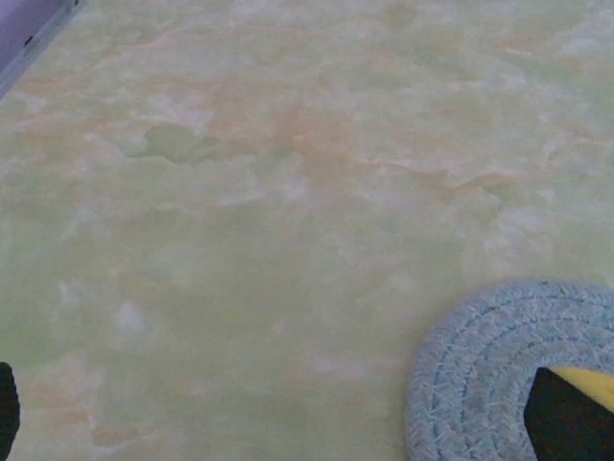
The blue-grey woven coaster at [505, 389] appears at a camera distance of 17.4 centimetres.
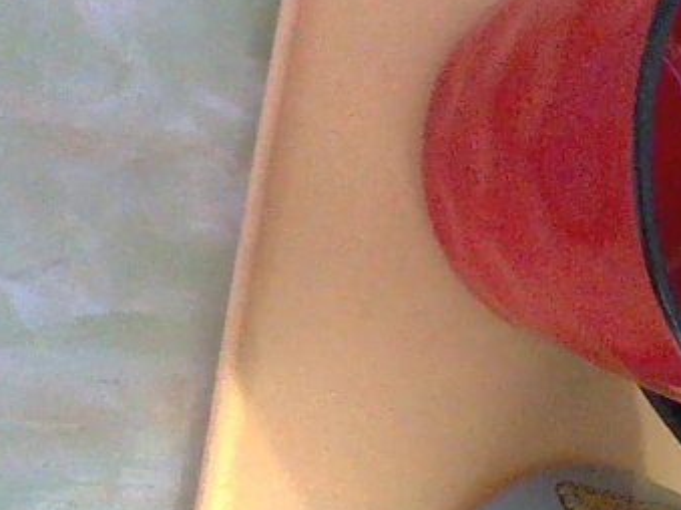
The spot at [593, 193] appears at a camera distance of 10.5 centimetres.
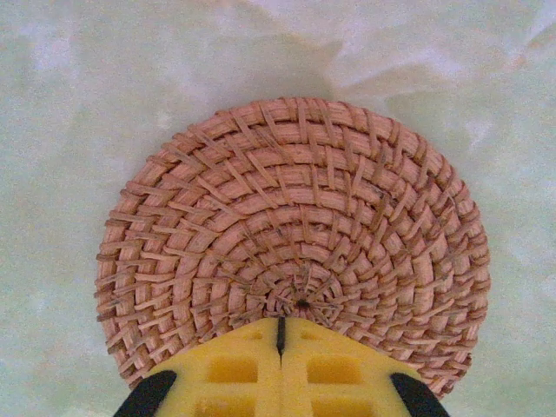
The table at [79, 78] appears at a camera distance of 8.1 centimetres.
